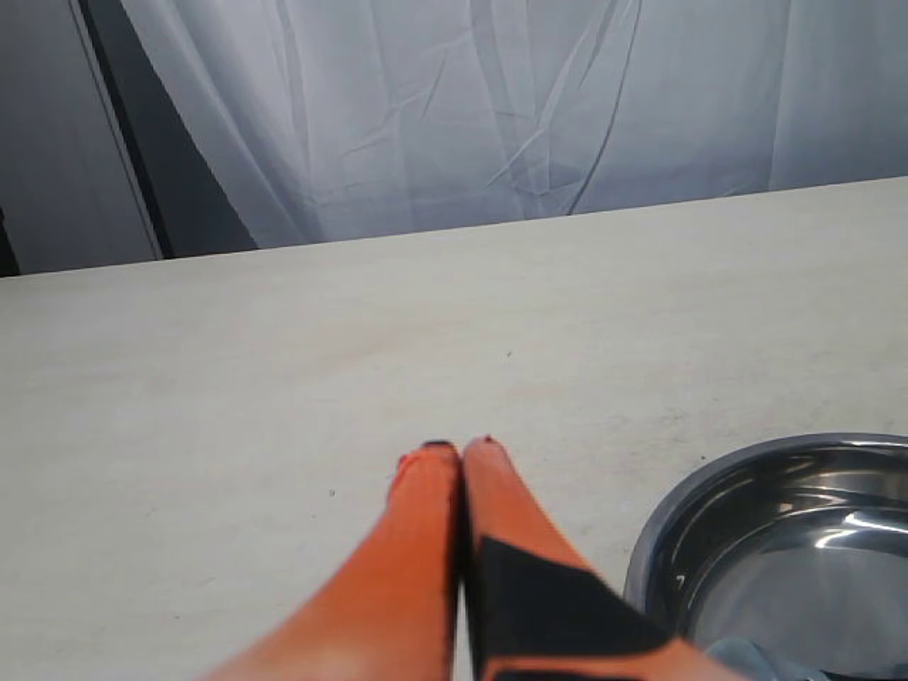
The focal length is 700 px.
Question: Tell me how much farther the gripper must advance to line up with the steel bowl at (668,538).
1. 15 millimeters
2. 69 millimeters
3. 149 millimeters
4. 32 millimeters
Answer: 3.

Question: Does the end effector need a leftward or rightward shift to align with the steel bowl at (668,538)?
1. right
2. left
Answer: 1.

